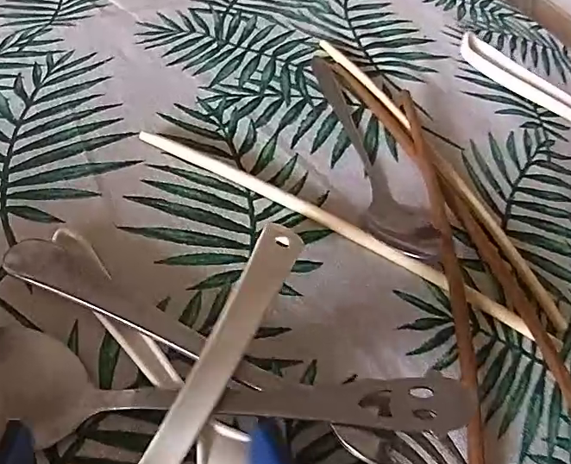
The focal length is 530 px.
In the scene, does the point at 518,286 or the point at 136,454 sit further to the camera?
the point at 518,286

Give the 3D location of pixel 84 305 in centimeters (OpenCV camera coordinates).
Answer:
(-6.4, 2.3, 16.0)

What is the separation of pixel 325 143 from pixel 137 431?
0.15 m

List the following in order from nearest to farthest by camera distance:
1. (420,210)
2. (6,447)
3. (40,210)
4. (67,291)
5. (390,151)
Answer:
(6,447)
(67,291)
(40,210)
(420,210)
(390,151)

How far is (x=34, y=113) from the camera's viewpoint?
0.23m

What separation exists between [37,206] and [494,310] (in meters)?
0.18

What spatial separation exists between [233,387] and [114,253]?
70mm

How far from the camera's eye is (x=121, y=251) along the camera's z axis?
0.19 meters

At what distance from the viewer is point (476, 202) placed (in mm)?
225

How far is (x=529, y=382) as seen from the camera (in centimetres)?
18.0

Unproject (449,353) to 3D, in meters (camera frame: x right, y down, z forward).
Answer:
(0.061, 0.041, 0.182)

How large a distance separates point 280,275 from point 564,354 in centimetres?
12.3

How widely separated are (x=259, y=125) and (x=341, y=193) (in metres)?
0.05

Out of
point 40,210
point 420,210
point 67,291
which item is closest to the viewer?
point 67,291

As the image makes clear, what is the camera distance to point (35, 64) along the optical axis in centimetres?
25.4

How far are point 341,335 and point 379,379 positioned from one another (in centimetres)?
2.0

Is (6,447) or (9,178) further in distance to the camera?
(9,178)

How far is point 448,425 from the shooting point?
5.82 inches

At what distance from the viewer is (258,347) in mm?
171

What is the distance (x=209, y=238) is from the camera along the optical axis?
0.642ft

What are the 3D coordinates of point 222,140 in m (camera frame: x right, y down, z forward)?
(-0.026, -0.040, 0.230)

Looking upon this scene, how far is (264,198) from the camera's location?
212 mm

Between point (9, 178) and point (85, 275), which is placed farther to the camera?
point (9, 178)
